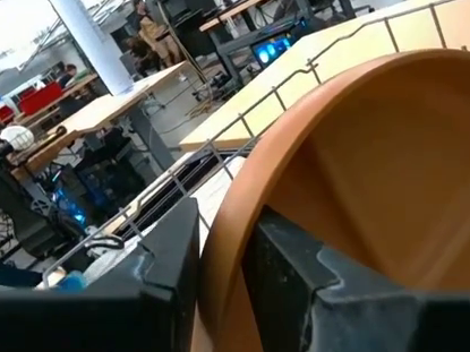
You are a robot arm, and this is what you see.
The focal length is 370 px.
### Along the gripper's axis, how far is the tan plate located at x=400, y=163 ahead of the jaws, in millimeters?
Around 36mm forward.

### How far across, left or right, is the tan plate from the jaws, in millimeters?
Looks like 72mm to the right.

